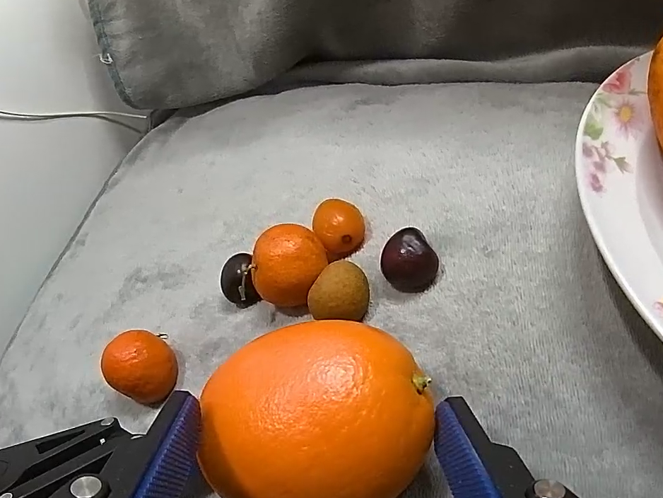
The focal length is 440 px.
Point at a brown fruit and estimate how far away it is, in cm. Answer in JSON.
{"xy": [338, 295], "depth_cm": 16.9}
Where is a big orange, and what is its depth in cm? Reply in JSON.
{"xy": [319, 417], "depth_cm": 10.0}
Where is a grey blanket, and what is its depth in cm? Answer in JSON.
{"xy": [523, 327], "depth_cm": 14.1}
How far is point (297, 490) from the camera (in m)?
0.099
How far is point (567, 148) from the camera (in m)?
0.165
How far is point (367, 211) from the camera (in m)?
0.209
